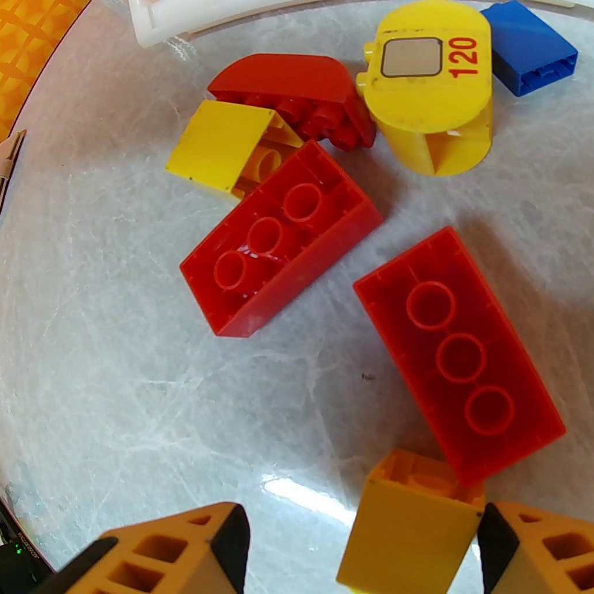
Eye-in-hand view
the small yellow brick distance from fingertips: 1.3 cm
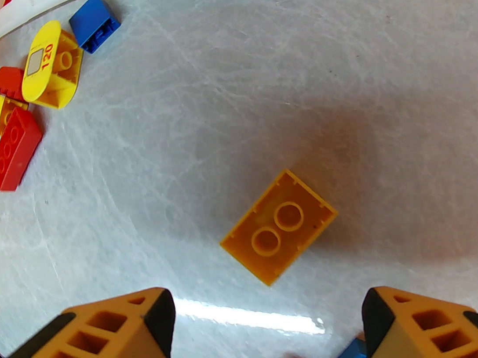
the yellow brick @ 279,227 distance from fingertips: 4.3 cm
